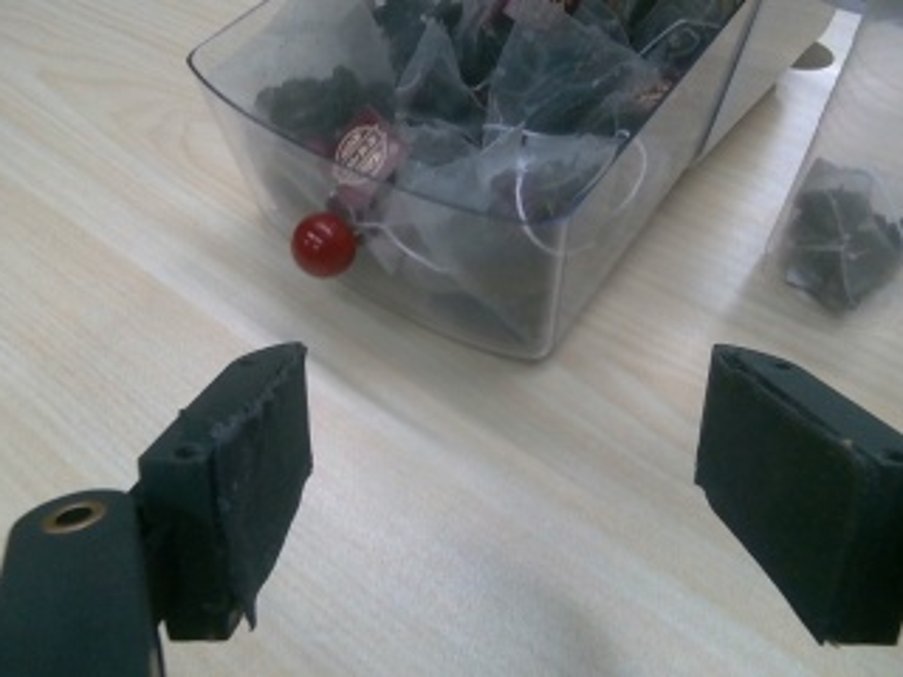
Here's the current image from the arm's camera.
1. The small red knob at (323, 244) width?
1.7 cm
